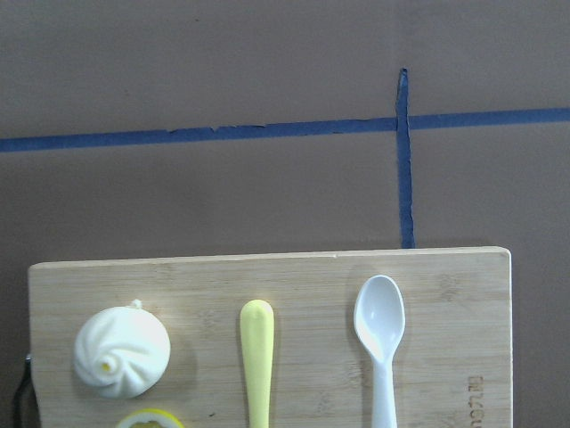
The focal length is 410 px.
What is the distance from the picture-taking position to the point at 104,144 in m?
0.30

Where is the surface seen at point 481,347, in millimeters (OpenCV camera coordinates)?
(133, 89, 281)

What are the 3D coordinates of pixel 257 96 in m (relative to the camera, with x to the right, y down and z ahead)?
(-0.020, -0.085, 0.296)

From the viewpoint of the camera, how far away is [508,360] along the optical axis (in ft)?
0.92

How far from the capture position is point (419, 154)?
0.967 feet

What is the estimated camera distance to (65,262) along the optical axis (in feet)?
0.94

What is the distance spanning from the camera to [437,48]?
0.29m

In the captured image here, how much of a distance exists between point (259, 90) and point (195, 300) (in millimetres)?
153

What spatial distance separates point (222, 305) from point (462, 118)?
213 mm

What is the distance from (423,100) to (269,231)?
0.14 metres

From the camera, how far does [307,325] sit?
0.28m

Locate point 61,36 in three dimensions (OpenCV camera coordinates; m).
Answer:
(-0.161, -0.130, 0.297)

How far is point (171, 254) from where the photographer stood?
297 millimetres

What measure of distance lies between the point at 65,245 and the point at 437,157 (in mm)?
274

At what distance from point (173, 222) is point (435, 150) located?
0.19 metres

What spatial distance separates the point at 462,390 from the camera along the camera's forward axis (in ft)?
0.92

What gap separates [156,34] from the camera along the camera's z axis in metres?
0.30

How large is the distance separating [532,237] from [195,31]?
0.923 feet
